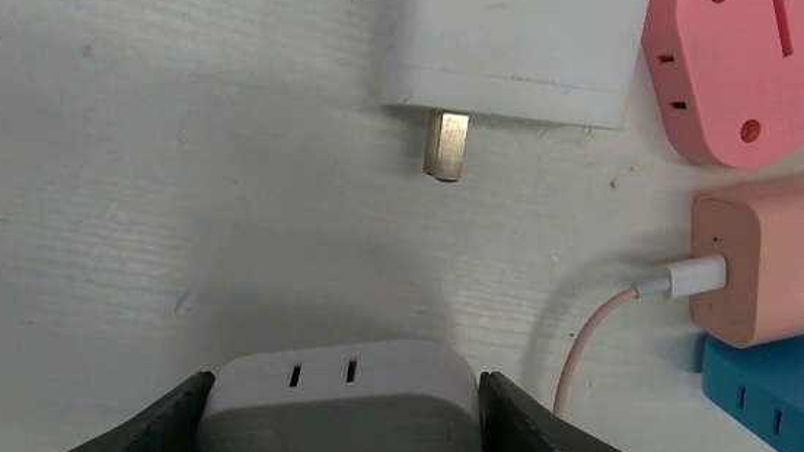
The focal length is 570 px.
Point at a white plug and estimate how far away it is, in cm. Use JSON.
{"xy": [513, 19], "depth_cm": 11.5}
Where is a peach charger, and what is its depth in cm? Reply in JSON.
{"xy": [768, 282], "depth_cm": 14.5}
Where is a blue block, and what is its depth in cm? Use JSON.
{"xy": [775, 392], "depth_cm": 14.5}
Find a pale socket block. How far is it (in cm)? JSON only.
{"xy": [337, 435], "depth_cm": 11.6}
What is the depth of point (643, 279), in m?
0.171
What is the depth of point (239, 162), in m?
0.146
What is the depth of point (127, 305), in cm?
15.3
